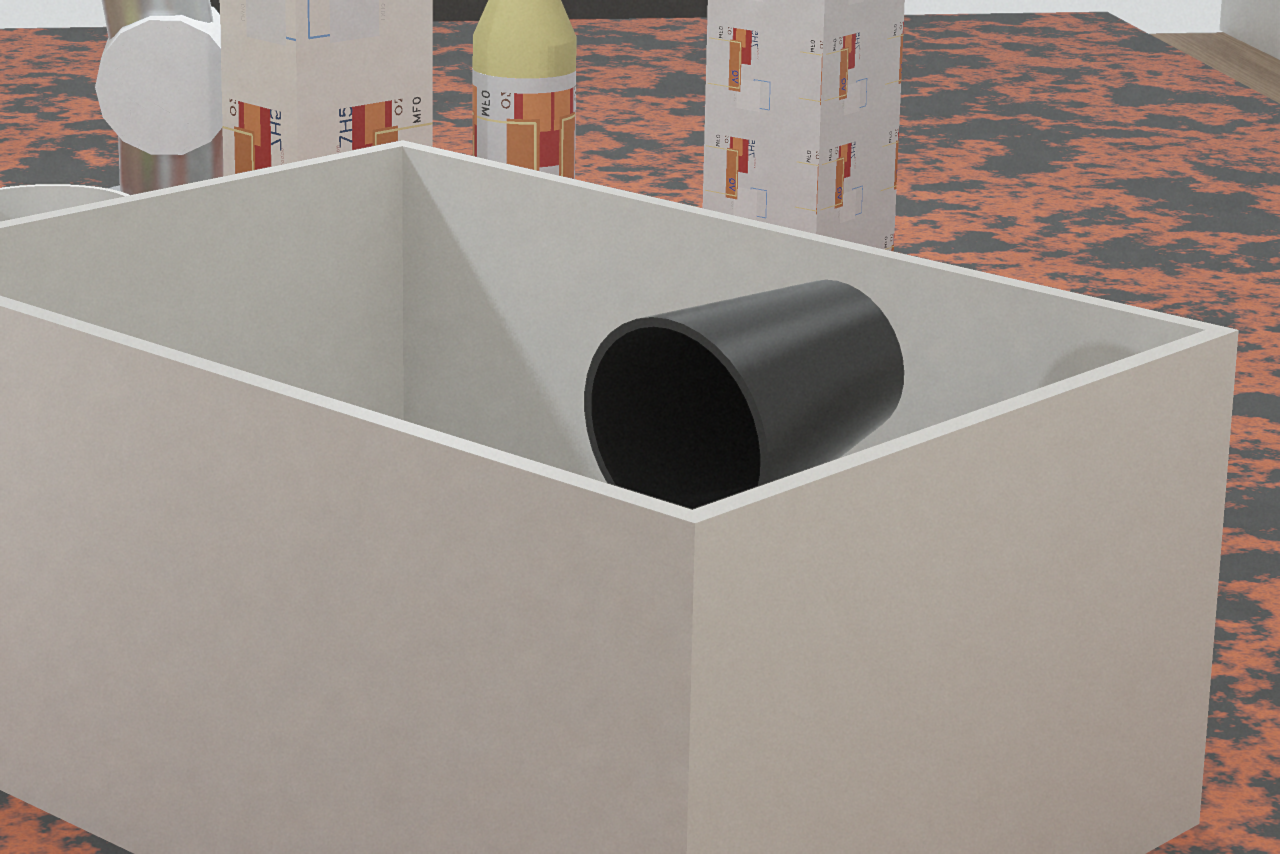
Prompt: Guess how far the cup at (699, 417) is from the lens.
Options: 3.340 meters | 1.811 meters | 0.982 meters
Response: 0.982 meters

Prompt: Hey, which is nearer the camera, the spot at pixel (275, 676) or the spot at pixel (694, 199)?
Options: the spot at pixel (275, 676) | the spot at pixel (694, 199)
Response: the spot at pixel (275, 676)

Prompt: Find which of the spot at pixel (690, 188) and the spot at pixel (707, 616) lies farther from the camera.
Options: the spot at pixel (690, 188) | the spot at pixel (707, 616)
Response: the spot at pixel (690, 188)

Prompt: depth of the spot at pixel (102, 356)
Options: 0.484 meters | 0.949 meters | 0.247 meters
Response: 0.949 meters

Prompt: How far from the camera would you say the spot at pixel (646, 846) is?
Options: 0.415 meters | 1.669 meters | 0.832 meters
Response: 0.832 meters

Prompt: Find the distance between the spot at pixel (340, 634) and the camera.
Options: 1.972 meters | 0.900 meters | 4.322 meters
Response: 0.900 meters

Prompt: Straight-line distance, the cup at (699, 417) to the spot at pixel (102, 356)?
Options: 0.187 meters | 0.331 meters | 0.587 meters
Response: 0.187 meters

